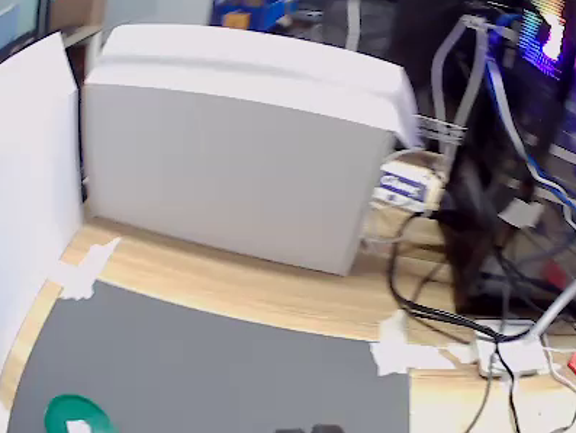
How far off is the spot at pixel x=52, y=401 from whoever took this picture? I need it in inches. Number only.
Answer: 10.5
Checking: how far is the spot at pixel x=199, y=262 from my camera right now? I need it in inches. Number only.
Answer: 18.6
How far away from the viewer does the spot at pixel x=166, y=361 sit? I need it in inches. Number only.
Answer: 14.0
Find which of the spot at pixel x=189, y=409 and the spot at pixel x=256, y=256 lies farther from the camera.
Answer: spot at pixel x=256, y=256
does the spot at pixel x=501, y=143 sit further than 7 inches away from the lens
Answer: Yes.
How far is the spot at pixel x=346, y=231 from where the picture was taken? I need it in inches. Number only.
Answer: 17.5
